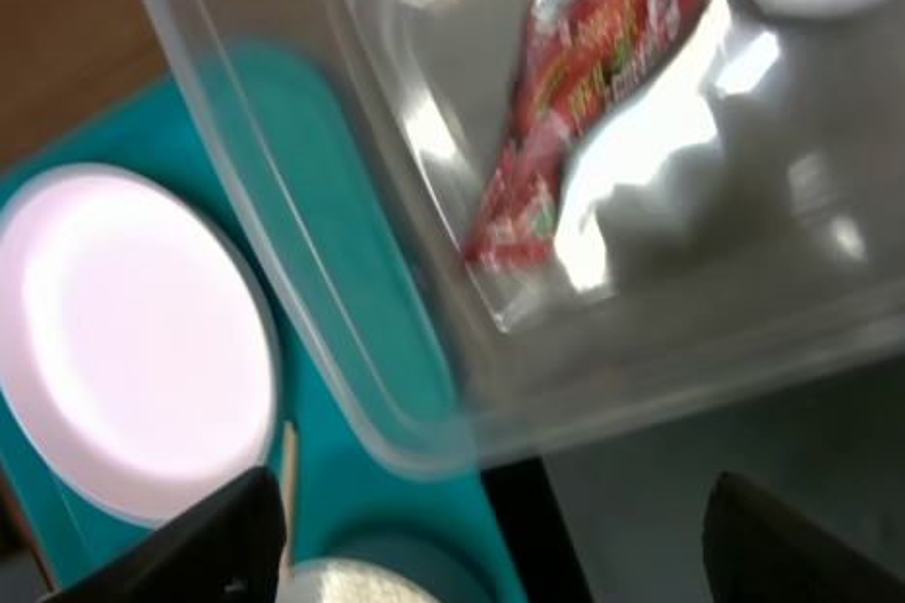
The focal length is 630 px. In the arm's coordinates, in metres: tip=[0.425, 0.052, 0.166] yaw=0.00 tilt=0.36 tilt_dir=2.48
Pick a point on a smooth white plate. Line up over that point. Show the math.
Smooth white plate: pixel (128, 324)
Where the gripper would land: (613, 276)
Offset right in the picture: about -0.251 m
Offset up in the picture: about -0.042 m
Picture right, in the arm's axes = (cos(yaw), sin(yaw)) = (cos(0.00), sin(0.00)) = (1.000, 0.000)
Picture up, in the arm's axes = (-sin(yaw), cos(yaw)) = (0.000, 1.000)
Move = offset right * picture right + offset up * picture up = -0.251 * (1.000, 0.000) + (-0.042) * (0.000, 1.000) = (-0.251, -0.042) m
Target = tip + move = (0.425, 0.052) + (-0.251, -0.042) = (0.174, 0.010) m
Distance to move = sqrt((-0.251)^2 + (-0.042)^2) = 0.254 m
Lined up to begin with (within 0.02 m)? 0.254 >= 0.02, so no
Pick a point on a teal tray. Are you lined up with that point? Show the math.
Teal tray: pixel (140, 138)
Where the gripper would land: (613, 276)
Offset right in the picture: about -0.232 m
Offset up in the picture: about 0.054 m
Picture right, in the arm's axes = (cos(yaw), sin(yaw)) = (cos(0.00), sin(0.00)) = (1.000, 0.000)
Picture up, in the arm's axes = (-sin(yaw), cos(yaw)) = (0.000, 1.000)
Move = offset right * picture right + offset up * picture up = -0.232 * (1.000, 0.000) + 0.054 * (0.000, 1.000) = (-0.232, 0.054) m
Target = tip + move = (0.425, 0.052) + (-0.232, 0.054) = (0.193, 0.106) m
Distance to move = sqrt((-0.232)^2 + 0.054^2) = 0.238 m
Lined up (within 0.02 m)? 0.238 >= 0.02, so no
